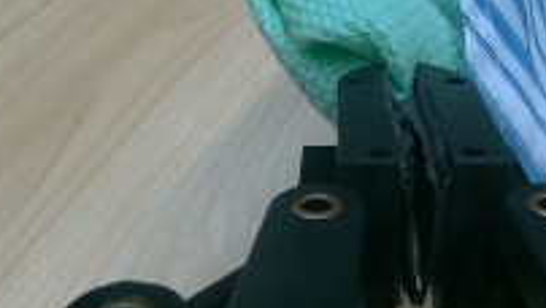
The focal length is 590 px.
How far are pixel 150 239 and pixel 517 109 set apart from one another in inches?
5.56

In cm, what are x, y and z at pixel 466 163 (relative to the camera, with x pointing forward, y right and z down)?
(7.6, 2.6, 0.1)

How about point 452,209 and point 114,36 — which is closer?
point 452,209

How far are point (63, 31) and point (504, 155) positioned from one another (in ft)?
0.74

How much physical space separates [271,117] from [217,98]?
0.077 feet

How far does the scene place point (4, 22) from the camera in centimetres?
26.7

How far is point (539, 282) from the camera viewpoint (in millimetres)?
60

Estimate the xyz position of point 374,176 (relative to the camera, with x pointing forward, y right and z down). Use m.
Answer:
(0.079, 0.014, 0.003)

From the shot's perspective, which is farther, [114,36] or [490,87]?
[114,36]

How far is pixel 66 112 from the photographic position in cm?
23.9

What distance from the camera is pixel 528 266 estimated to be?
0.208 feet

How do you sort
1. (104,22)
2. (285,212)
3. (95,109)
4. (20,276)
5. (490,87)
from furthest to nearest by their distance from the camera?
(104,22)
(95,109)
(20,276)
(490,87)
(285,212)

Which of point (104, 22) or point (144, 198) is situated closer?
point (144, 198)

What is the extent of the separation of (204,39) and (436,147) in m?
0.18

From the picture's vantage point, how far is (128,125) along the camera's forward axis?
0.23 meters

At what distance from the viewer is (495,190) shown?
7.7 centimetres

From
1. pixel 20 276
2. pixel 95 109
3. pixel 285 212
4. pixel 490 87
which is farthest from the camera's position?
pixel 95 109

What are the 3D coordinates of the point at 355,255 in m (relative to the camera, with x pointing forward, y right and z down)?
(0.066, 0.009, 0.011)

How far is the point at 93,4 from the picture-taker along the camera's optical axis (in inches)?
10.46

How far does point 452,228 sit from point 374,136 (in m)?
0.02

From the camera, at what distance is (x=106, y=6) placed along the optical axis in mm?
264

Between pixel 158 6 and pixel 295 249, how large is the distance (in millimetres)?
212

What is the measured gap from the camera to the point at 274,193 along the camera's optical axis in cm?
20.9
